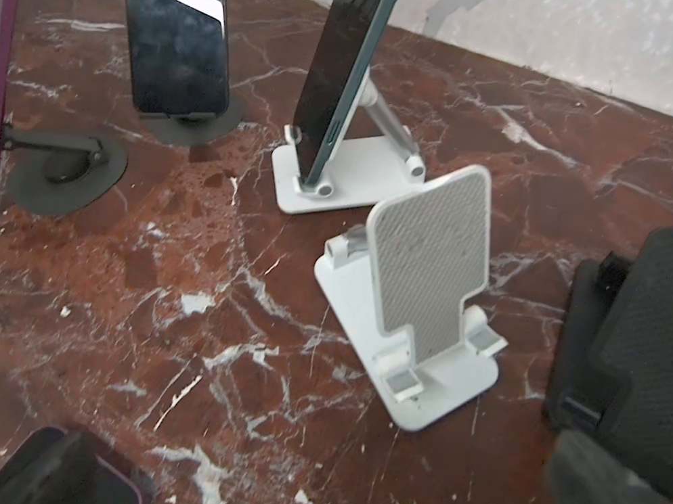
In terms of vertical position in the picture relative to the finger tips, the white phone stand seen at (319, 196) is further up.
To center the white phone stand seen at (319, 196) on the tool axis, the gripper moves 0.3 cm left and 5.9 cm down.
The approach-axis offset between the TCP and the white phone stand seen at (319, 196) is 22.3 cm.
